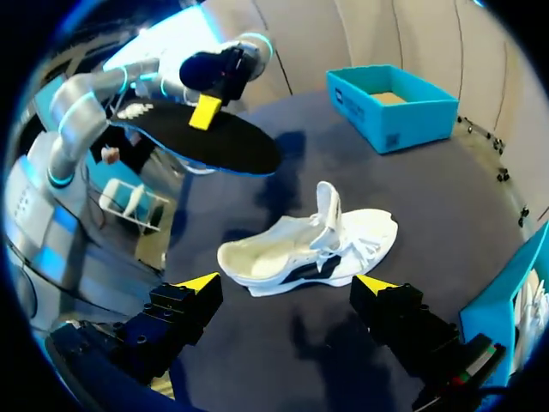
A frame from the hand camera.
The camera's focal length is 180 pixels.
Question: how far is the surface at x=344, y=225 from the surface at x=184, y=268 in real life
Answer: I'd say 39.4 cm.

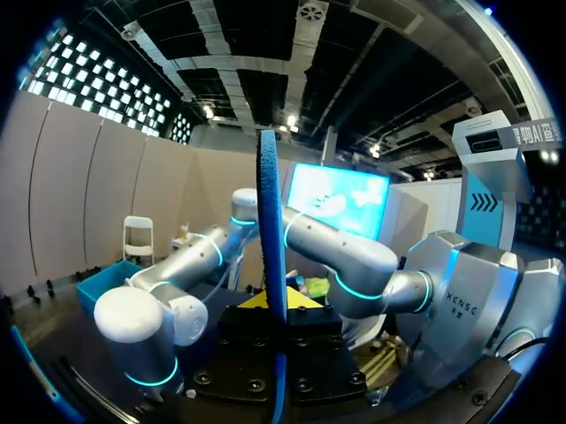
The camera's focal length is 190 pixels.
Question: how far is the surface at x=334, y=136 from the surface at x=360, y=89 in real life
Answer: I'd say 232.8 cm.

